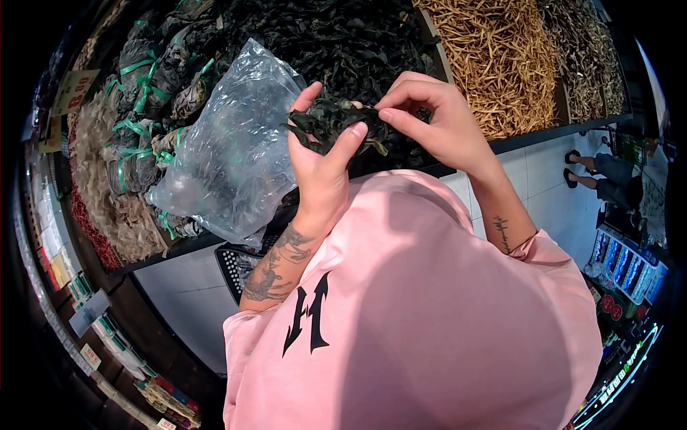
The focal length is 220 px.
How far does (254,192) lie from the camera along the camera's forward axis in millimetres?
321

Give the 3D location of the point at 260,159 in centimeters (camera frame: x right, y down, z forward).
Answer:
(-13.2, -7.6, 29.9)

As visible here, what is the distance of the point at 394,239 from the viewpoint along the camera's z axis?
23.4 centimetres

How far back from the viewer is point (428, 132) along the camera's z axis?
181 mm

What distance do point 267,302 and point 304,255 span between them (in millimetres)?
110

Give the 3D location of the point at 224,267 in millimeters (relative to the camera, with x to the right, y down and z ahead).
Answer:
(-640, 291, 971)

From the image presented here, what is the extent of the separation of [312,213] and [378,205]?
0.090m

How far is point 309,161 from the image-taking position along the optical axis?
217mm

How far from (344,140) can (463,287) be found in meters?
0.168

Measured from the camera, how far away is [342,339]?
15.8 cm

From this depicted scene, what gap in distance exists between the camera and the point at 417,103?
231mm

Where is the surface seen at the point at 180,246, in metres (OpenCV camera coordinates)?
(-0.482, 0.101, 0.482)

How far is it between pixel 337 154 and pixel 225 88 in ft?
0.641

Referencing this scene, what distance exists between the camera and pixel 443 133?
0.176 meters

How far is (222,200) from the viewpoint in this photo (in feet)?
1.231

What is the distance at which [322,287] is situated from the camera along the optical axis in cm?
21.1

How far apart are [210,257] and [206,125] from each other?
5.714 feet

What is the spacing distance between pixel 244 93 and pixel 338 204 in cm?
19.6
